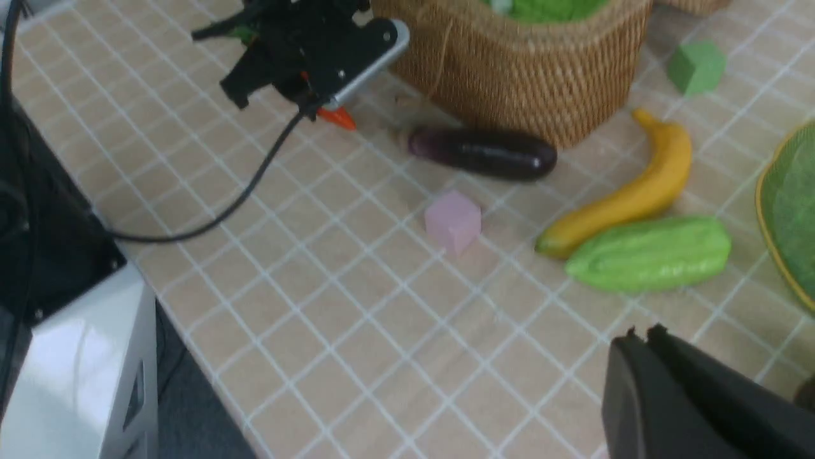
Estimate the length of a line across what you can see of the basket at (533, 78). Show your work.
Real span ≈ 24.3 cm
Edge pixels: (396, 73), (633, 73)
Span in the image = 633 - 396 = 237 px
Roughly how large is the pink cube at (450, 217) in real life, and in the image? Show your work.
Real span ≈ 4.8 cm
Edge pixels: (435, 202), (473, 240)
Span in the image = √((473 - 435)² + (240 - 202)²) = 54 px
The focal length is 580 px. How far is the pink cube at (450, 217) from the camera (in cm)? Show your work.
Distance from the camera = focal length · real span / span in the image = 580 · 4.8 / 54 = 51.6 cm
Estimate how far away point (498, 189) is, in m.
0.540
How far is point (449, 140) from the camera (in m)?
0.529
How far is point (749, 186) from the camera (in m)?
0.516
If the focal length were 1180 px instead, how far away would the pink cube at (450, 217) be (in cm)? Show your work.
Distance from the camera = focal length · real span / span in the image = 1180 · 4.8 / 54 = 104.9 cm
